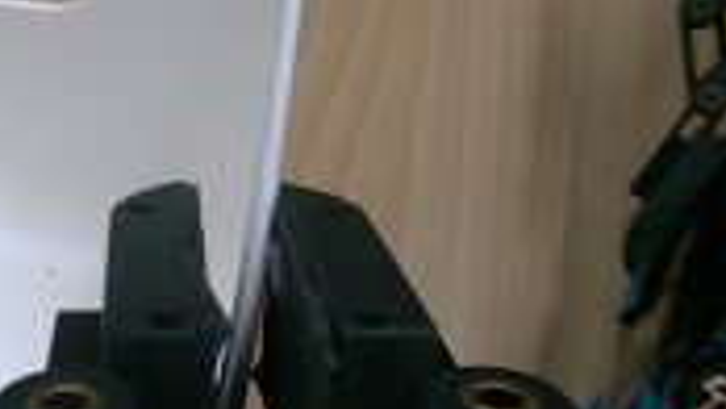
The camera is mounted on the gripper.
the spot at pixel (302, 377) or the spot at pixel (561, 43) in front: spot at pixel (302, 377)
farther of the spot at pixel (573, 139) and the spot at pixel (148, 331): spot at pixel (573, 139)
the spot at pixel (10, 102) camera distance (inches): 8.8
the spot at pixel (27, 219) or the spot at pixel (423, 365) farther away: spot at pixel (27, 219)
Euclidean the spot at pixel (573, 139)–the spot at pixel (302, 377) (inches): 8.9
